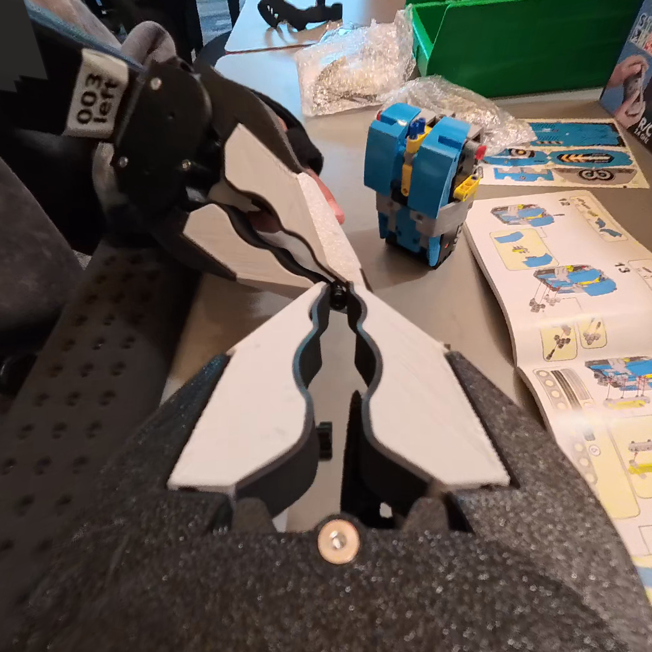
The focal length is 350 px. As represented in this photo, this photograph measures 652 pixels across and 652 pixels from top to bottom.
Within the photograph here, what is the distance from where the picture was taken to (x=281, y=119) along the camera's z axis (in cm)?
21.9

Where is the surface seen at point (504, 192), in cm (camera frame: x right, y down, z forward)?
(18.1, -13.6, 33.8)

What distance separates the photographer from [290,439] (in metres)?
0.07

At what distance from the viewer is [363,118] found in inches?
17.47

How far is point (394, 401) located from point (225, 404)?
39 mm

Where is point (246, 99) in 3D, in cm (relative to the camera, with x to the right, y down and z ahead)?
(-3.6, -10.6, 16.1)

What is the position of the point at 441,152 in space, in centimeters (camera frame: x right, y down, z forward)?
(6.8, -10.2, 19.8)

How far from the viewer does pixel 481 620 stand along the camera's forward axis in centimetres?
4.3

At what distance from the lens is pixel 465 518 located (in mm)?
58

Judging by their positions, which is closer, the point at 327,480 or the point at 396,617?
the point at 396,617

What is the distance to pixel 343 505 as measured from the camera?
204 millimetres

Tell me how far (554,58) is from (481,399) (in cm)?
52.3

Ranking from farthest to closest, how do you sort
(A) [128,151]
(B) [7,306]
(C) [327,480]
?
(B) [7,306] → (C) [327,480] → (A) [128,151]

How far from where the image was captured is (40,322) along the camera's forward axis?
0.30 metres

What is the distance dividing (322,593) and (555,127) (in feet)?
1.68

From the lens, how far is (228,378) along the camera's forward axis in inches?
3.45

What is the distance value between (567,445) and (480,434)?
0.564 feet

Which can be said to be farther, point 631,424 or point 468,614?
point 631,424

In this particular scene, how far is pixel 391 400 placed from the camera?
0.08m

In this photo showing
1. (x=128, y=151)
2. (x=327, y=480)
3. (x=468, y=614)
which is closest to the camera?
(x=468, y=614)

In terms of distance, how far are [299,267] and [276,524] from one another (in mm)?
148

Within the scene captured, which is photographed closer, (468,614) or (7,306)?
(468,614)

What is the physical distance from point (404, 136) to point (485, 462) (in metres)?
0.21
